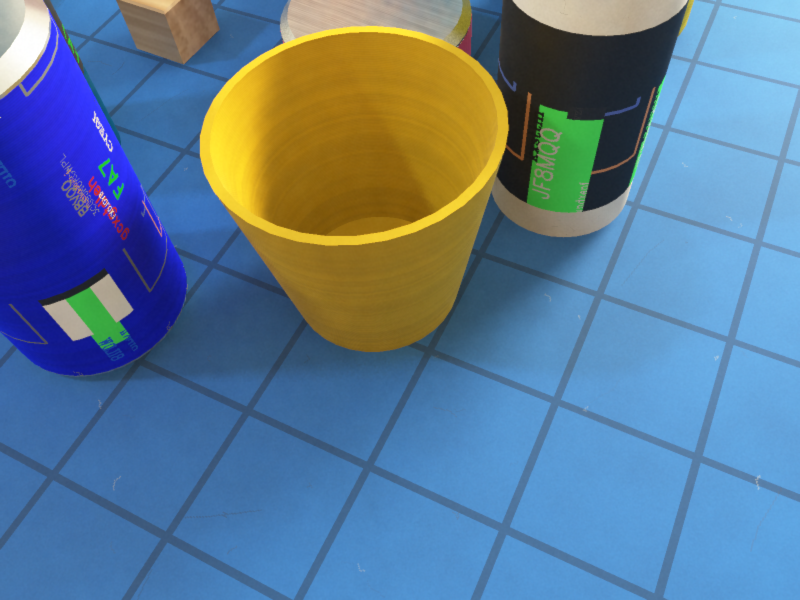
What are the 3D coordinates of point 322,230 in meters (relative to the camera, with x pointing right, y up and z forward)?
(-0.031, 0.027, 0.282)

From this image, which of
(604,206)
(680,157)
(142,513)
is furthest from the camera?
(680,157)

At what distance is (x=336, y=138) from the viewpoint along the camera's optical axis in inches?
10.22

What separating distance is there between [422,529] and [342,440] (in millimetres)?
40

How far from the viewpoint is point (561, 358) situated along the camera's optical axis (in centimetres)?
25.4

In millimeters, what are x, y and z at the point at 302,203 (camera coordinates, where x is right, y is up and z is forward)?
(-36, 36, 267)

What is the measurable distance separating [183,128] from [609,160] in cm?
19.3

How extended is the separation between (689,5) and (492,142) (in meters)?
0.18

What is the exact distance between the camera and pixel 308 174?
0.26m

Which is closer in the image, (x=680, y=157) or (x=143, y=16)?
(x=680, y=157)

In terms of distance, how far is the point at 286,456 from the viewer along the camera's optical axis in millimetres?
240

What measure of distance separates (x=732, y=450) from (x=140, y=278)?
0.20 metres

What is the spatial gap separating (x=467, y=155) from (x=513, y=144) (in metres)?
0.03

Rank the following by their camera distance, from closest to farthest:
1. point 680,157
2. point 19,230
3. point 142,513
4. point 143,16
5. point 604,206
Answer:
point 19,230 < point 142,513 < point 604,206 < point 680,157 < point 143,16

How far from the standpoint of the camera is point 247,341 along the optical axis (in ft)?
0.87

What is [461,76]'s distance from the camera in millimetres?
225

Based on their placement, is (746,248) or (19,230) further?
(746,248)

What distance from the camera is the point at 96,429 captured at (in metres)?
0.25

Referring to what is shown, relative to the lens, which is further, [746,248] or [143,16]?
[143,16]

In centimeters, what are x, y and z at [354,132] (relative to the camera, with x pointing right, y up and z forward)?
(-1.6, 6.1, 25.9)

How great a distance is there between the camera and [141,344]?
255 mm

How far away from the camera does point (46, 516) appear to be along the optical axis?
0.765ft
